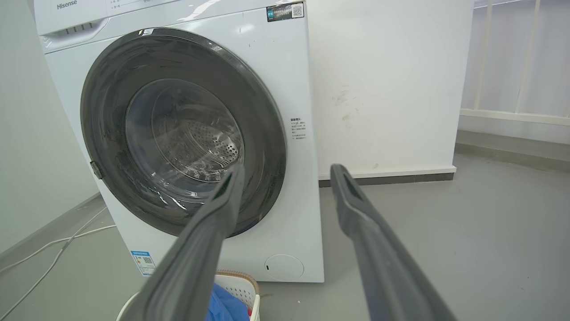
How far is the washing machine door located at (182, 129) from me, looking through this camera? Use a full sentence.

The distance between the lens and the washing machine door located at (182, 129) is 21.4 inches.

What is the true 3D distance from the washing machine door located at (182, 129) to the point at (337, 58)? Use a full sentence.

The distance of the washing machine door located at (182, 129) from the point at (337, 58) is about 28.1 inches.

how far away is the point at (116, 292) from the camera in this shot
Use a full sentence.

The estimated depth of the point at (116, 292) from the camera is 28.5 inches.

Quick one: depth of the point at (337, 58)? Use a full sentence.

From the viewpoint of this photo, the point at (337, 58) is 36.9 inches away.

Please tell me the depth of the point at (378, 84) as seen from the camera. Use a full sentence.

The point at (378, 84) is at a depth of 37.7 inches.

